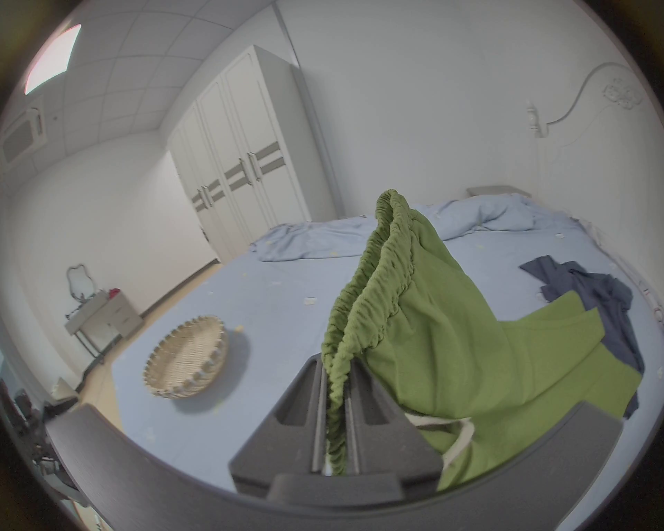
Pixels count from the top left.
Point (171, 221) sits 2576 mm from the camera.
Out of point (201, 151) and point (190, 335), the one further from the camera is point (201, 151).
The photo places point (247, 374) at a depth of 340 mm.
Comparing point (173, 337) with point (219, 195), the object at greater depth is point (219, 195).
From the look of it, point (281, 121) is 1029 mm from the camera.
